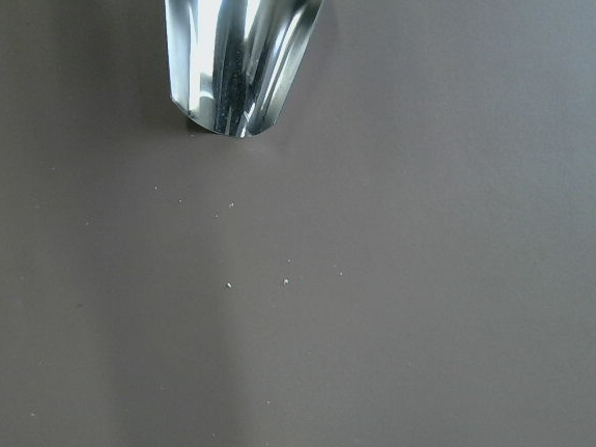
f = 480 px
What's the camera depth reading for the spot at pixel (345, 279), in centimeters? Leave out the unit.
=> 32.9
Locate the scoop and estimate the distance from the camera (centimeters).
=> (240, 53), 29.7 centimeters
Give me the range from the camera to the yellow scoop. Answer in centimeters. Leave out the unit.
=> can't see any yellow scoop
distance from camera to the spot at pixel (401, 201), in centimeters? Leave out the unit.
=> 32.4
